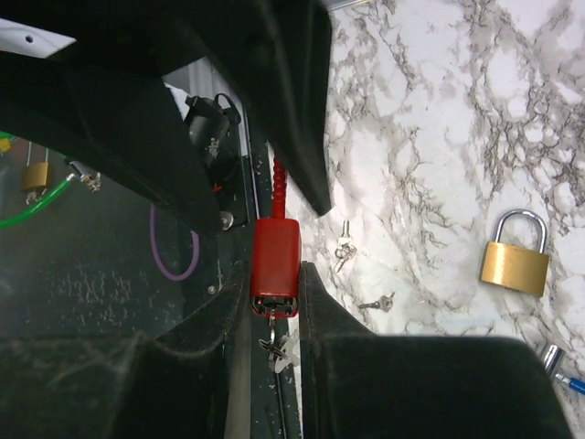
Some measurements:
Of the red padlock located at column 277, row 233 and the brass padlock located at column 513, row 267, nearest the camera position is the red padlock.
From one end to the other, the brass padlock located at column 513, row 267 is roughly 3.9 inches.
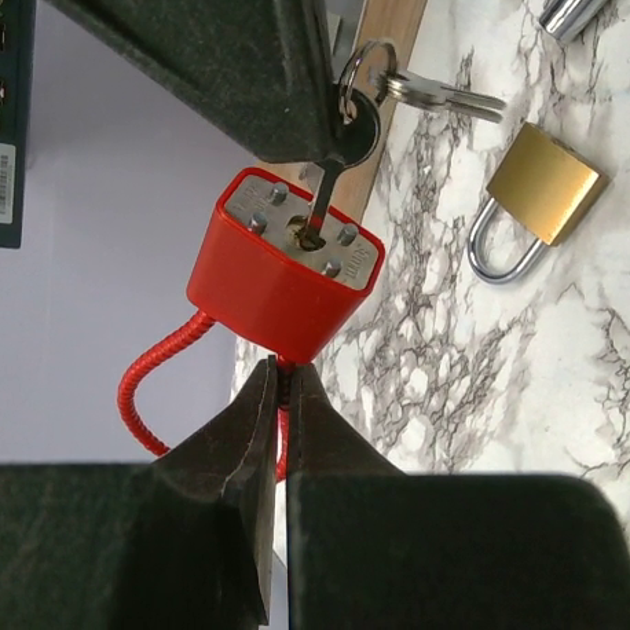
Of the key located at column 361, row 134 and the brass padlock located at column 542, row 183, nearest the camera position is the key.
